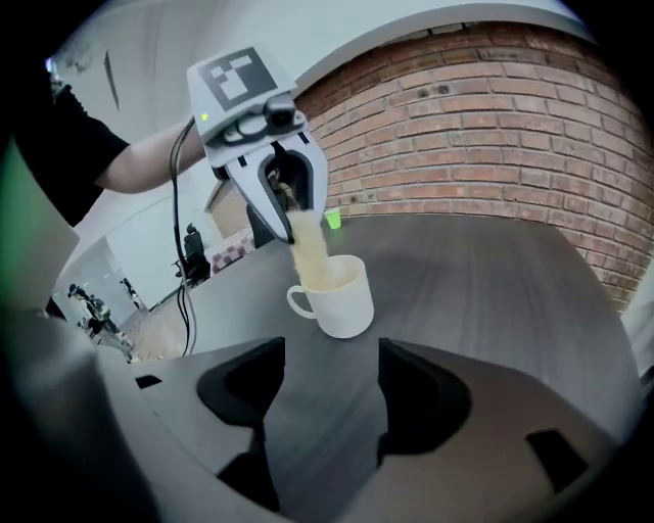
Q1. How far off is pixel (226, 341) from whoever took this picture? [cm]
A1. 27.1 centimeters

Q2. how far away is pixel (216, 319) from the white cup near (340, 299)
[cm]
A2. 36.8 centimeters

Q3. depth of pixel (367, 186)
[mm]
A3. 657 millimeters

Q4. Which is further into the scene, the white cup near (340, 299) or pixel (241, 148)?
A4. The white cup near (340, 299)

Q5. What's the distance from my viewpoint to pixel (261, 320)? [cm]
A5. 30.8 centimeters

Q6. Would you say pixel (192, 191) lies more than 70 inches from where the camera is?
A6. Yes

